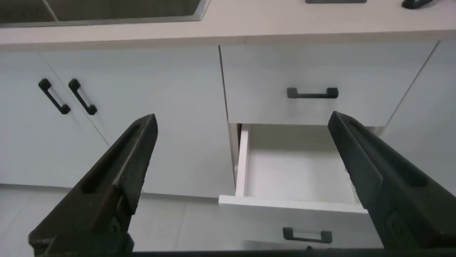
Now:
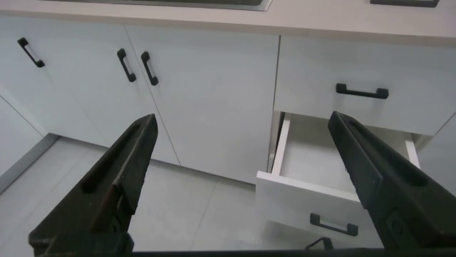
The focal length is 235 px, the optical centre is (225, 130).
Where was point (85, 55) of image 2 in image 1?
[0, 90]
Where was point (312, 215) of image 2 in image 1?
[285, 229]
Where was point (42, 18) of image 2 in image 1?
out of view
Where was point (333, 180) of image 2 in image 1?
[300, 185]
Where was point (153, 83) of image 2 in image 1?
[91, 113]
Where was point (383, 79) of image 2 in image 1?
[331, 78]
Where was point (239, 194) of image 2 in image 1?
[211, 211]
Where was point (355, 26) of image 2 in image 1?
[294, 27]
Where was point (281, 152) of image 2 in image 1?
[242, 165]
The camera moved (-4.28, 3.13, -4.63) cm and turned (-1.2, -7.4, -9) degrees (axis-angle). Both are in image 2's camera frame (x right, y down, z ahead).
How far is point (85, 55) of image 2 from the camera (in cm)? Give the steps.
Same point in image 1: (0, 90)
Lens distortion: small
Corrected for the turn = (0, 90) rotated by (1.2, 7.4, 9) degrees = (59, 60)
Disparity in x = 59 − 85 = -26 px
Pixels from centre = 59 − 225 = -166 px
Depth = (focal length × move right − pixels from centre × move ahead) ÷ disparity = (235 × (-4.28) − (-166) × (-4.63)) ÷ (-26) = (-1005.8 − 768.58) ÷ (-26) = -1774.38 ÷ (-26) = 68.2 cm
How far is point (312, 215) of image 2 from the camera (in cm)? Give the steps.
Same point in image 1: (285, 229)
Lens distortion: small
Corrected for the turn = (285, 229) rotated by (1.2, 7.4, 9) degrees = (301, 238)
Disparity in y = 238 − 215 = 23 px
Pixels from centre = 238 − 130 = 108 px
Depth = (focal length × move down − pixels from centre × move ahead) ÷ disparity = (235 × 3.13 − 108 × (-4.63)) ÷ 23 = (735.55 − (-500.04)) ÷ 23 = 1235.59 ÷ 23 = 53.7 cm
